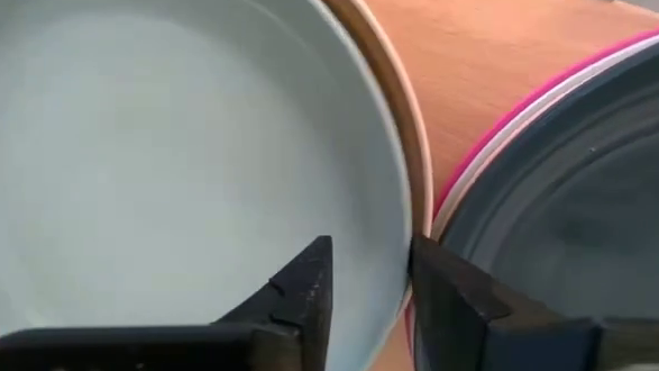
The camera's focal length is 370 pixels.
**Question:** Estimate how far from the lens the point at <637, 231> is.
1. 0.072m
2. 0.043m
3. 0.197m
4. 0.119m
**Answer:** 4. 0.119m

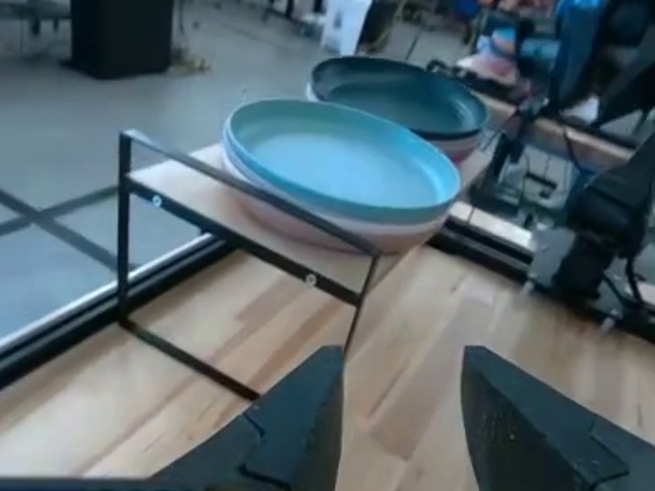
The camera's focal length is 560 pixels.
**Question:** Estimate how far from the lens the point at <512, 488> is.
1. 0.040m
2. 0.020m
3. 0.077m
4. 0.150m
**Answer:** 3. 0.077m

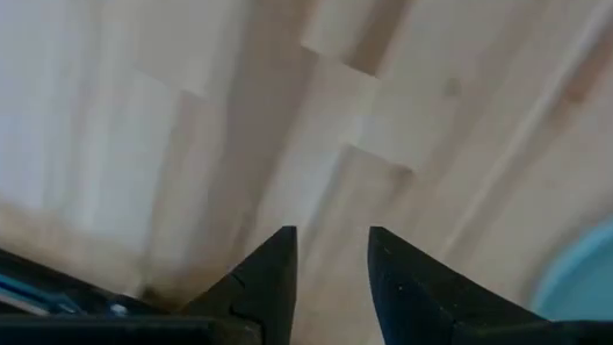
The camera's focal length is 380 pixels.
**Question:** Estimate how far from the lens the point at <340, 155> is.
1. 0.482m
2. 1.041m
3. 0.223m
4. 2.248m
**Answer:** 3. 0.223m

